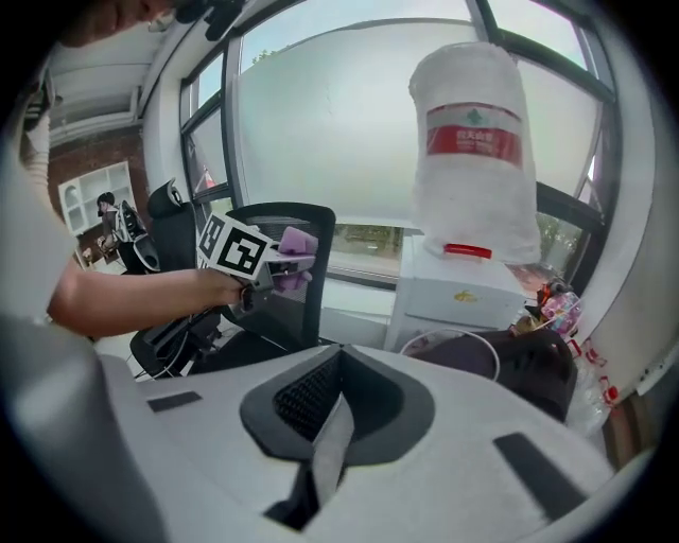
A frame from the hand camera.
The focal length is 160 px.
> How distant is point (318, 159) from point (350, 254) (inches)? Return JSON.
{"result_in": 28.9}
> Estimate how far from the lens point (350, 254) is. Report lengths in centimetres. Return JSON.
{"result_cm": 130.1}
